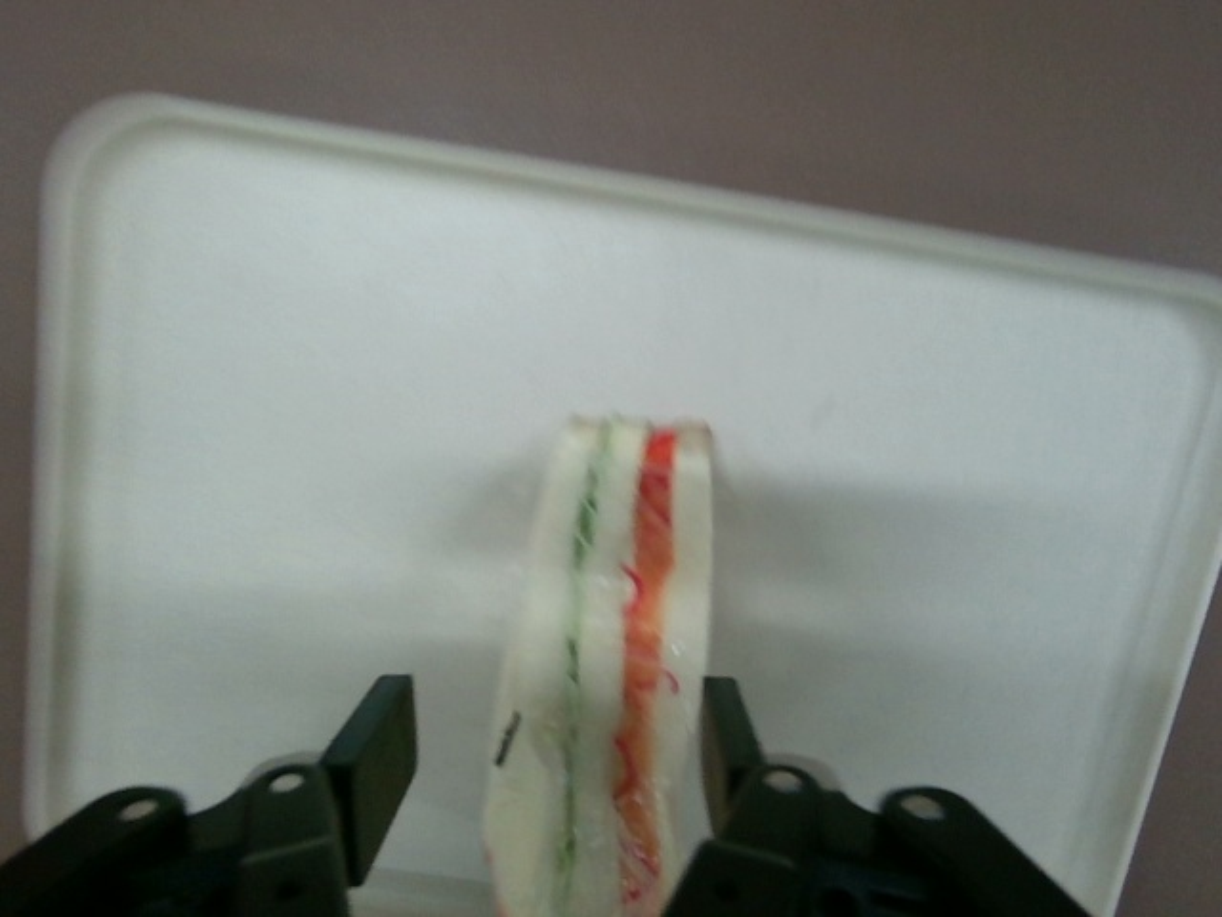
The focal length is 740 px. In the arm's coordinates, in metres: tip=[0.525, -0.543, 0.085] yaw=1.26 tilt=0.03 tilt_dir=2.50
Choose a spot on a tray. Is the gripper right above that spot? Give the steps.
Tray: pixel (289, 381)
Spot straight below the gripper: (567, 654)
Error right in the picture ≈ -0.092 m
Error up in the picture ≈ 0.070 m
Picture right, in the arm's axes = (cos(yaw), sin(yaw)) = (cos(1.26), sin(1.26)) = (0.306, 0.952)
Picture up, in the arm's axes = (-sin(yaw), cos(yaw)) = (-0.952, 0.306)
Move = error right × picture right + error up × picture up = -0.092 × (0.306, 0.952) + 0.070 × (-0.952, 0.306) = (-0.095, -0.066) m
New position = tip + move = (0.525, -0.543) + (-0.095, -0.066) = (0.430, -0.609) m
Distance to move = √((-0.095)² + (-0.066)²) = 0.116 m
Lined up (within 0.02 m)? 0.116 ≥ 0.02, so no
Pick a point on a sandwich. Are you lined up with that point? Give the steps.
Sandwich: pixel (611, 631)
Spot straight below the gripper: (567, 654)
Error right in the picture ≈ 0.011 m
Error up in the picture ≈ 0.005 m
Picture right, in the arm's axes = (cos(yaw), sin(yaw)) = (cos(1.26), sin(1.26)) = (0.306, 0.952)
Picture up, in the arm's axes = (-sin(yaw), cos(yaw)) = (-0.952, 0.306)
Move = error right × picture right + error up × picture up = 0.011 × (0.306, 0.952) + 0.005 × (-0.952, 0.306) = (-0.001, 0.012) m
New position = tip + move = (0.525, -0.543) + (-0.001, 0.012) = (0.524, -0.531) m
Distance to move = √((-0.001)² + 0.012²) = 0.012 m
Lined up (within 0.02 m)? 0.012 < 0.02, so yes
